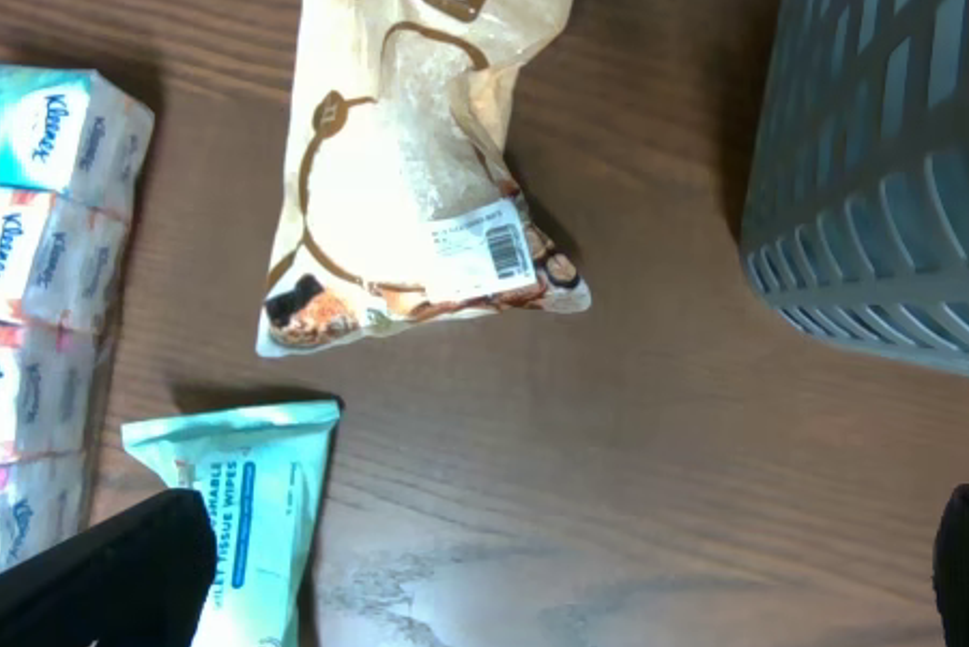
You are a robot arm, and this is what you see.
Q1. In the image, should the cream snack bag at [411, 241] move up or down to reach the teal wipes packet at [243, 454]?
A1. Down.

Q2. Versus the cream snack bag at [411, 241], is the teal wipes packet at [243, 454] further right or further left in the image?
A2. Left.

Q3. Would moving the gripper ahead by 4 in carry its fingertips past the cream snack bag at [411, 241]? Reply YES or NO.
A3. NO.

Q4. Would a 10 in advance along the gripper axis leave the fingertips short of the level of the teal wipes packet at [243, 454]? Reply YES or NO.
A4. NO.

